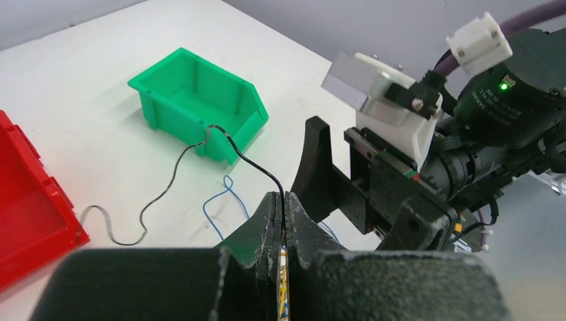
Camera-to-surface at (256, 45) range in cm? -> 66.6 centimetres.
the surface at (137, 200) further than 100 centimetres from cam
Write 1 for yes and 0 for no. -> 0
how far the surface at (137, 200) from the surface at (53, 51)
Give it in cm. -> 34.6 centimetres.
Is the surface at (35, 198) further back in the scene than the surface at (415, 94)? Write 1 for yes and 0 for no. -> 1
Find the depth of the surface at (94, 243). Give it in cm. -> 34.3 centimetres.
